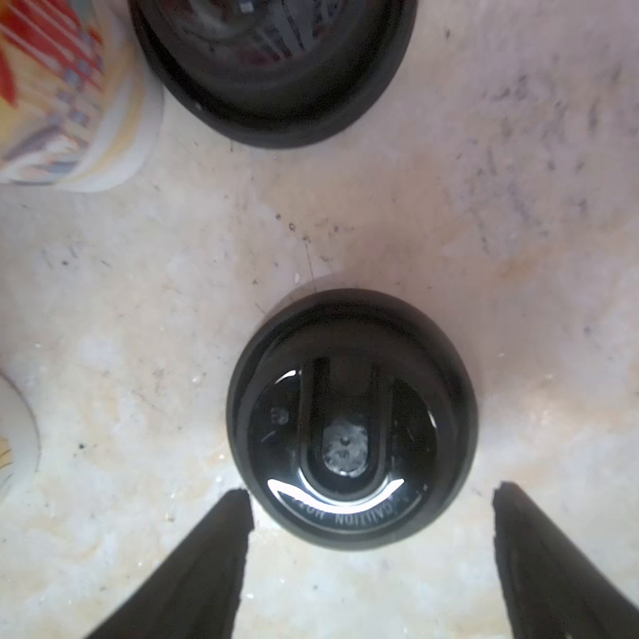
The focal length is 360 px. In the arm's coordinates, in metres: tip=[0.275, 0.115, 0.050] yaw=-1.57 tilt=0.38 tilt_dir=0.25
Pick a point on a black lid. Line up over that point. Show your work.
Black lid: at (352, 416)
Going straight down, the gripper lands at: (374, 493)
Offset right in the image ≈ -0.007 m
Offset up in the image ≈ 0.021 m
Image right, in the arm's axes = (cos(yaw), sin(yaw)) = (cos(-1.57), sin(-1.57)) = (0.001, -1.000)
Image up, in the arm's axes = (-sin(yaw), cos(yaw)) = (1.000, 0.001)
Move = offset right × image right + offset up × image up = -0.007 × (0.001, -1.000) + 0.021 × (1.000, 0.001) = (0.021, 0.007) m
New position = tip + move = (0.275, 0.115) + (0.021, 0.007) = (0.296, 0.122) m
Distance to move = √(0.021² + 0.007²) = 0.022 m
Lined up already (within 0.02 m)? 0.022 ≥ 0.02, so no
